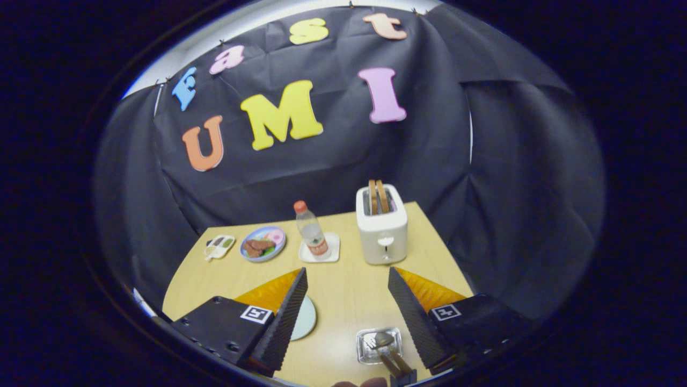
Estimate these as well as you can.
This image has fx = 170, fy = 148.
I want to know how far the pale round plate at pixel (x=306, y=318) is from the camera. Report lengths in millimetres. About 310 mm from the camera.
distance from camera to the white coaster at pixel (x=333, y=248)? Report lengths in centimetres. About 54.8 cm.
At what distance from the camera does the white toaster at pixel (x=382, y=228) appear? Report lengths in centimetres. 37.8 cm.
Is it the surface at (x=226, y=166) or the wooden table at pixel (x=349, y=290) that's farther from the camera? The farther one is the surface at (x=226, y=166).
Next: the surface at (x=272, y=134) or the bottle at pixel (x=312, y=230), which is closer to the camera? The bottle at pixel (x=312, y=230) is the nearer one.
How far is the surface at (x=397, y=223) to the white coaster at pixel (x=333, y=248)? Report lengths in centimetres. roughly 26.6 cm
